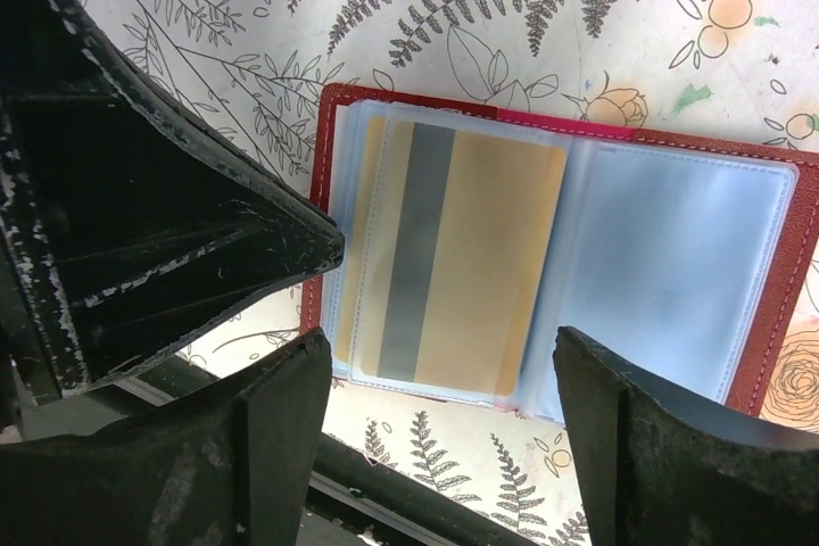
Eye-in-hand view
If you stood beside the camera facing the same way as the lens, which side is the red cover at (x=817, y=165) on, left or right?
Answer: right
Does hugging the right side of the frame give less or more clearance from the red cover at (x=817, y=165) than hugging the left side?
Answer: less
